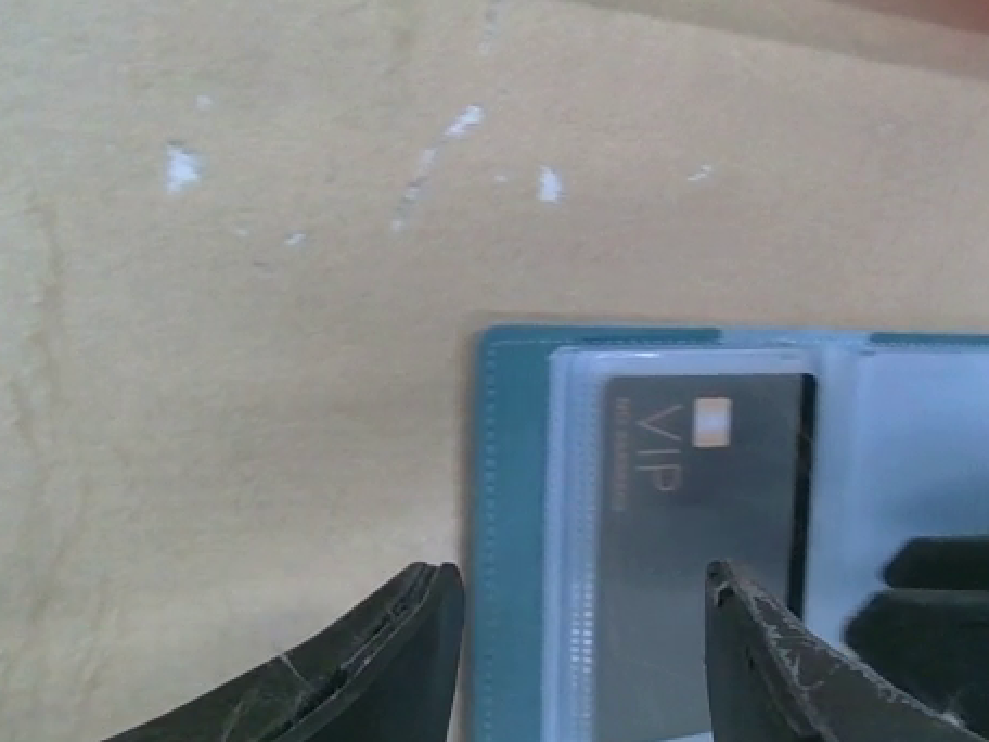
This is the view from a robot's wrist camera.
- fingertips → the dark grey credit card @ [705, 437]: 0.069m
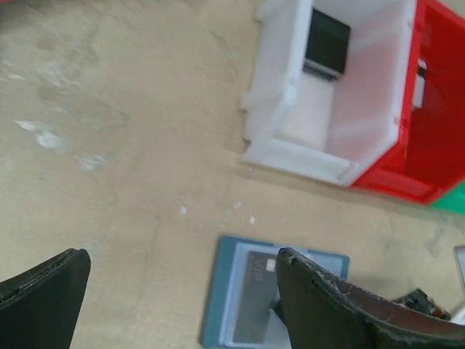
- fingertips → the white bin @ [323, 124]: 0.276m
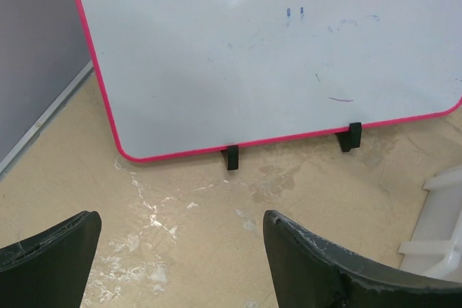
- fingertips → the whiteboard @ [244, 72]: 0.217m
